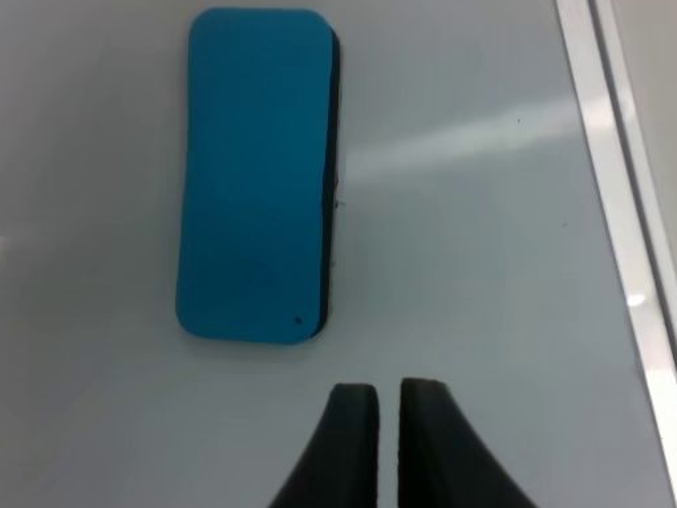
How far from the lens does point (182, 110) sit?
0.289 metres

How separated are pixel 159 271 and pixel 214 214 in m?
0.029

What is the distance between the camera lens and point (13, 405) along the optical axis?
29.3 cm

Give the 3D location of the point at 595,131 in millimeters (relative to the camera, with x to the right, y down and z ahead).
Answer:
(82, -39, 257)

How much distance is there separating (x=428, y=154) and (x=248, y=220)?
0.064 m

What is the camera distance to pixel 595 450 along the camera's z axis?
248 millimetres

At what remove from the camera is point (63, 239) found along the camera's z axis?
0.965 ft

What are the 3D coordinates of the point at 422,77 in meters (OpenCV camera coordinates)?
(0.028, -0.059, 0.271)

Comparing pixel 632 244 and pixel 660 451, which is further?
pixel 632 244

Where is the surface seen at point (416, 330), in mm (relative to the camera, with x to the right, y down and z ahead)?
(25, 25, 263)

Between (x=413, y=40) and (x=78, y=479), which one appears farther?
(x=413, y=40)

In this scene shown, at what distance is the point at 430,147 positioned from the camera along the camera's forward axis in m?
0.268

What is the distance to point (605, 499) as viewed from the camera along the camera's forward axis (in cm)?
24.6

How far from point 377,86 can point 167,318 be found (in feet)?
0.353

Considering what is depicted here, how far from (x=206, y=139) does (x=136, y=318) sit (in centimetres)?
6.7

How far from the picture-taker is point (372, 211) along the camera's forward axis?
0.887 ft

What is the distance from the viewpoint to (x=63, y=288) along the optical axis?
0.293 m

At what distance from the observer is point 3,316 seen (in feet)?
0.973

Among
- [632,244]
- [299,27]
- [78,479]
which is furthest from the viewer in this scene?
[299,27]

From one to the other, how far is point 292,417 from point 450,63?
0.129 m

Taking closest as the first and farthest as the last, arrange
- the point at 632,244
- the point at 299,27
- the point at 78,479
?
1. the point at 78,479
2. the point at 632,244
3. the point at 299,27

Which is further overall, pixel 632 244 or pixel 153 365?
pixel 153 365

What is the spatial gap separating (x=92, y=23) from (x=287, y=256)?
115 millimetres
